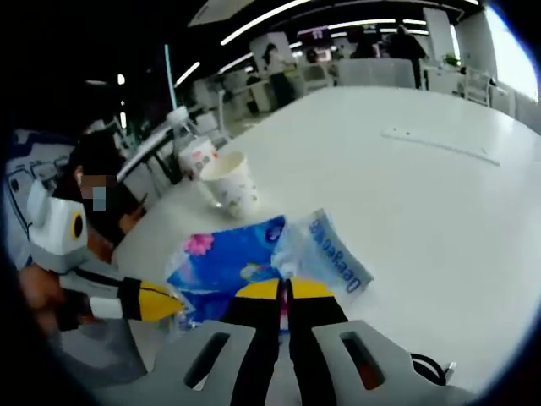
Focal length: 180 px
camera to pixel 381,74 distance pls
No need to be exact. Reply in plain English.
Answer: Somewhere near 0.7 metres.
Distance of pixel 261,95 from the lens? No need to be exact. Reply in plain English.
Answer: Pixel 261,95 sits about 3.5 metres away.
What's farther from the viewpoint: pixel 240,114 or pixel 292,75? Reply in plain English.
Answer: Pixel 240,114 is the more distant one.
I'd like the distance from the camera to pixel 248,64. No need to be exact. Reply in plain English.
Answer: About 3.5 metres.
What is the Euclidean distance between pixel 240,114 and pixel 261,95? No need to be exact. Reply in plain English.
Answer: The distance is about 0.8 metres.
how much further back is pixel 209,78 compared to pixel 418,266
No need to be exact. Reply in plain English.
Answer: About 3.5 metres further away.
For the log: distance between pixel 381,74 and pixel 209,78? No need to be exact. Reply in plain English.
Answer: Close to 4.5 metres.
